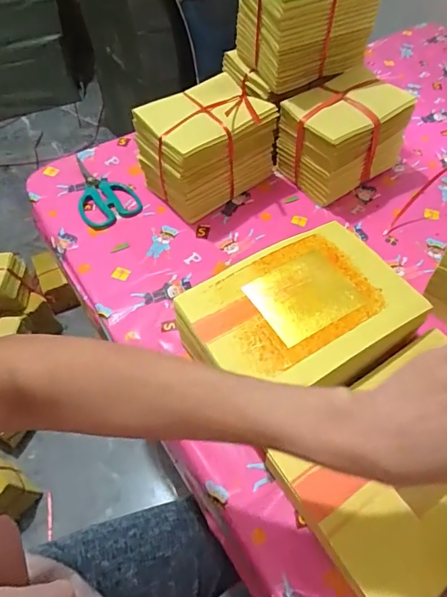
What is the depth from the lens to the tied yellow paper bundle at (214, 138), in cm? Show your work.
Edges: (142, 170), (279, 113)
Actual span parallel to the image plane ≈ 21.5 cm
Apparent span = sqrt((279 - 142)^2 + (170 - 113)^2) = 148 px
Focal length ≈ 450 px
Distance from the camera = focal length * actual span / apparent span = 450 * 21.5 / 148 = 65.4 cm
